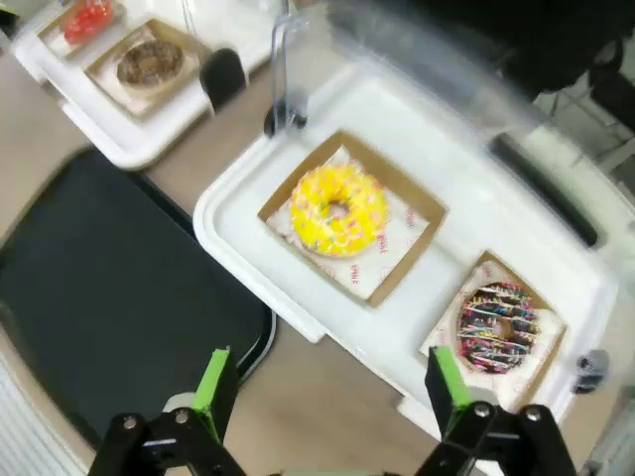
Q: Grasp planning: width of the yellow donut?
A: The real-world width of the yellow donut is close to 9.2 cm.
Q: i need the depth for the yellow donut
A: The yellow donut appears at a camera distance of 32.9 cm.
